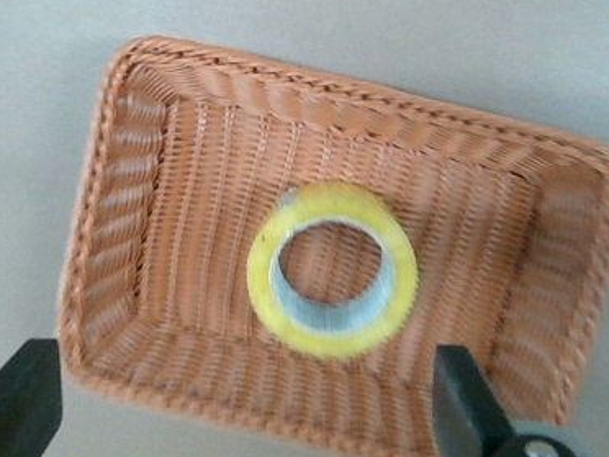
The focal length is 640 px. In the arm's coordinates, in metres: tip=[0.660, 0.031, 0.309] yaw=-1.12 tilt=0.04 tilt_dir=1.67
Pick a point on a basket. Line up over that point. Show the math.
Basket: at (349, 87)
Spot straight below the gripper: (287, 202)
Offset right in the image: about 0.042 m
Offset up in the image: about 0.077 m
Image right, in the arm's axes = (cos(yaw), sin(yaw)) = (cos(-1.12), sin(-1.12)) = (0.436, -0.900)
Image up, in the arm's axes = (-sin(yaw), cos(yaw)) = (0.900, 0.436)
Move = offset right * image right + offset up * image up = 0.042 * (0.436, -0.900) + 0.077 * (0.900, 0.436) = (0.088, -0.004) m
New position = tip + move = (0.660, 0.031) + (0.088, -0.004) = (0.748, 0.027) m
Distance to move = sqrt(0.088^2 + (-0.004)^2) = 0.088 m
Lined up already (within 0.02 m)? 0.088 >= 0.02, so no
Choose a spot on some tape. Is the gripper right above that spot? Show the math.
Tape: at (333, 266)
Spot straight below the gripper: (287, 202)
Offset right in the image: about 0.031 m
Offset up in the image: about -0.055 m
Image right, in the arm's axes = (cos(yaw), sin(yaw)) = (cos(-1.12), sin(-1.12)) = (0.436, -0.900)
Image up, in the arm's axes = (-sin(yaw), cos(yaw)) = (0.900, 0.436)
Move = offset right * image right + offset up * image up = 0.031 * (0.436, -0.900) + (-0.055) * (0.900, 0.436) = (-0.036, -0.052) m
New position = tip + move = (0.660, 0.031) + (-0.036, -0.052) = (0.624, -0.021) m
Distance to move = sqrt((-0.036)^2 + (-0.052)^2) = 0.063 m
Lined up (within 0.02 m)? 0.063 >= 0.02, so no
